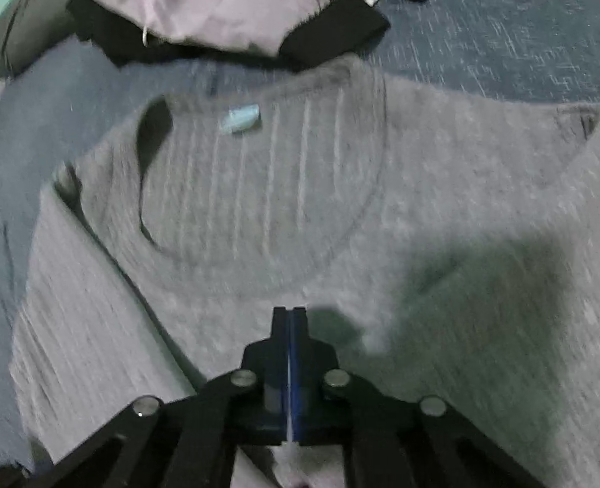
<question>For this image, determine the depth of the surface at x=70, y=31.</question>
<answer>16.5 inches</answer>
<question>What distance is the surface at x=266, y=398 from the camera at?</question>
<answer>3.0 inches</answer>
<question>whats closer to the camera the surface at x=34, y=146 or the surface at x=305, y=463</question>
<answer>The surface at x=305, y=463</answer>
